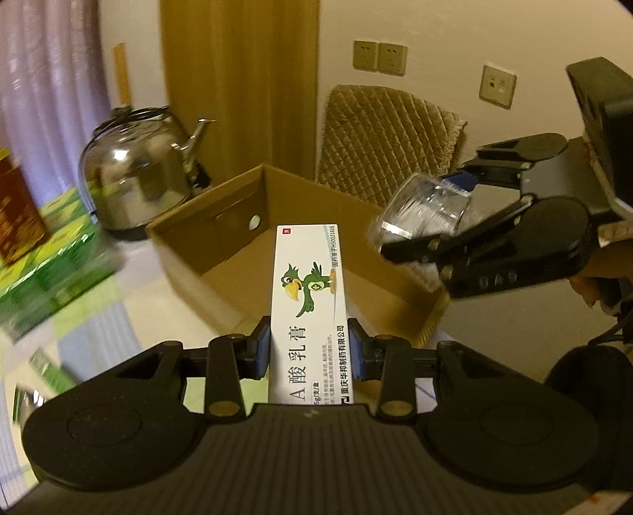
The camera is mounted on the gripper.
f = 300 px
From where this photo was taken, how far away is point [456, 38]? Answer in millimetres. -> 509 mm or so.
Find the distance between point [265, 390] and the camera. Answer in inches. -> 12.2 in.
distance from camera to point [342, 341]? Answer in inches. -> Roughly 5.3 in from the viewpoint.
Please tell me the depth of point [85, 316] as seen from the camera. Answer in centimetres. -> Approximately 36.5 cm.
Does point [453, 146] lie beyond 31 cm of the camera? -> yes
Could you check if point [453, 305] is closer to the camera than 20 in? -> no
